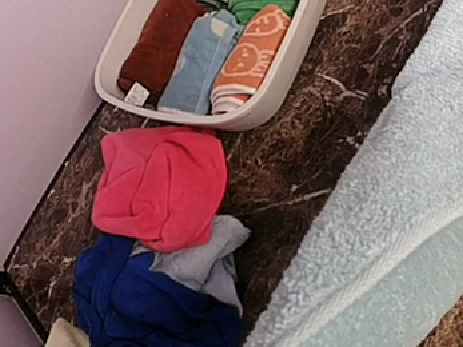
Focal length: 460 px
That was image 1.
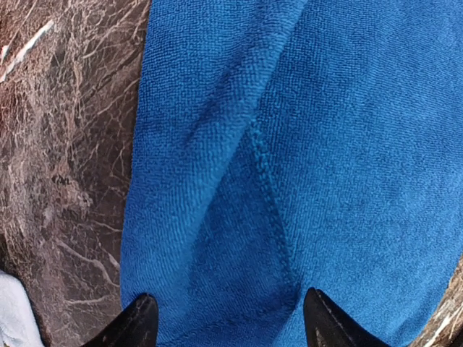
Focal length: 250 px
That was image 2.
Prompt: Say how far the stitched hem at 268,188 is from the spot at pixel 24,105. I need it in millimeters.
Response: about 127 millimetres

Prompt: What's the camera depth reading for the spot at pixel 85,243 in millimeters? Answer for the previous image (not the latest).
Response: about 603 millimetres

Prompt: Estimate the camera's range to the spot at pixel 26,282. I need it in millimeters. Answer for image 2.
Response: about 118 millimetres

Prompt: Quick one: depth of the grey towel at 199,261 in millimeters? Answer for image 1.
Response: about 454 millimetres

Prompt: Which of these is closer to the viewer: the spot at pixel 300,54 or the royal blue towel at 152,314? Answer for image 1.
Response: the royal blue towel at 152,314

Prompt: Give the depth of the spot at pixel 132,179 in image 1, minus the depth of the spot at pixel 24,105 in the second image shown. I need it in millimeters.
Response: 405 millimetres

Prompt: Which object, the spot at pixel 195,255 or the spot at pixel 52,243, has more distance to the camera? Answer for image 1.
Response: the spot at pixel 52,243

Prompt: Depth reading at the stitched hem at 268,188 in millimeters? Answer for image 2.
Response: about 92 millimetres

